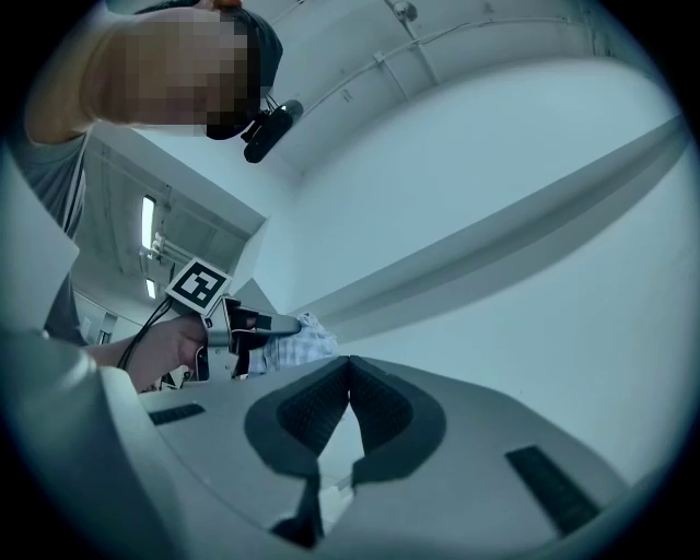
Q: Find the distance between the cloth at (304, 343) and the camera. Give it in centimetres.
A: 22 centimetres
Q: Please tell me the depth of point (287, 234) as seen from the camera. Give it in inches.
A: 38 inches
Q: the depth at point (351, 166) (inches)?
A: 36 inches
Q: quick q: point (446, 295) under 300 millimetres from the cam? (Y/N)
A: N
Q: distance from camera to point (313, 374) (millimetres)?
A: 83 millimetres
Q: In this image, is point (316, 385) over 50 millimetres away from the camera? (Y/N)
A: Y
